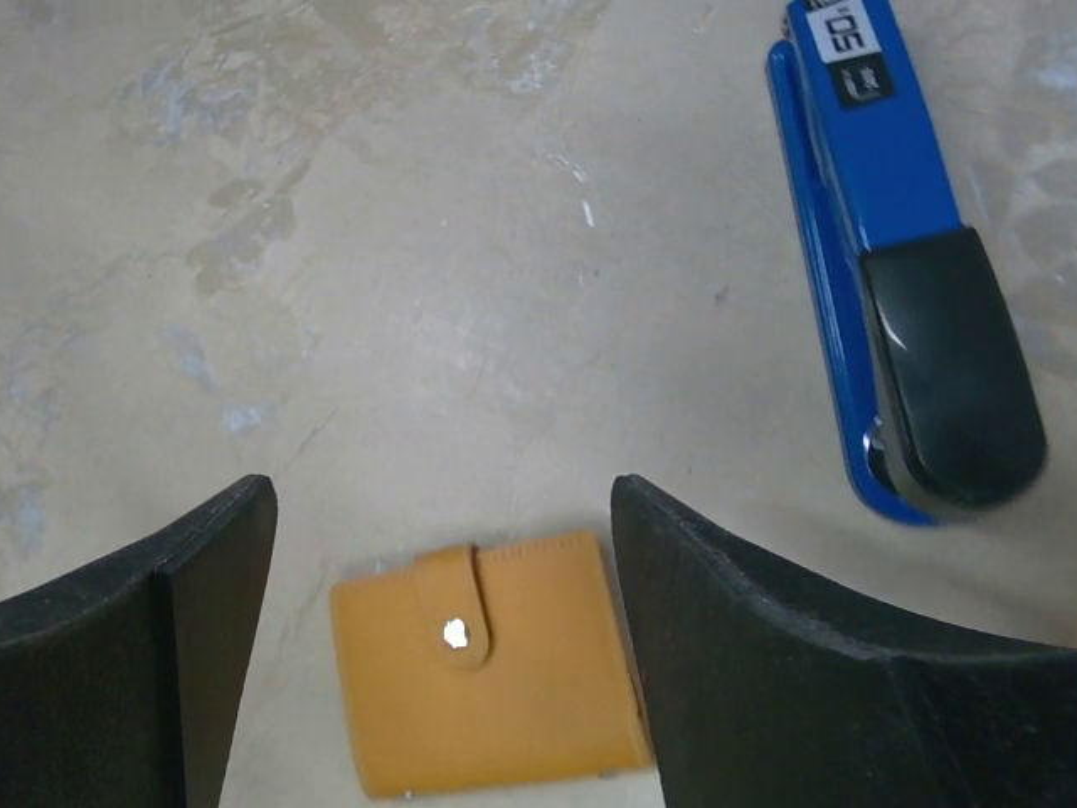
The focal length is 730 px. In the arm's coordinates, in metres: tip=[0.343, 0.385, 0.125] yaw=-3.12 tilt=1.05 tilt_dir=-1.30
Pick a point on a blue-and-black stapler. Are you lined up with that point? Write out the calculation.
Blue-and-black stapler: pixel (902, 288)
Going straight down, the gripper lands at: (569, 491)
Error right in the image: about 0.093 m
Error up in the image: about 0.047 m
Image right, in the arm's axes = (cos(yaw), sin(yaw)) = (cos(-3.12), sin(-3.12)) = (-1.000, -0.022)
Image up, in the arm's axes = (-sin(yaw), cos(yaw)) = (0.022, -1.000)
Move = error right * image right + error up * image up = 0.093 * (-1.000, -0.022) + 0.047 * (0.022, -1.000) = (-0.092, -0.049) m
Target = tip + move = (0.343, 0.385) + (-0.092, -0.049) = (0.251, 0.336) m
Length of the move = sqrt((-0.092)^2 + (-0.049)^2) = 0.104 m
Lined up (within 0.02 m)? 0.104 >= 0.02, so no
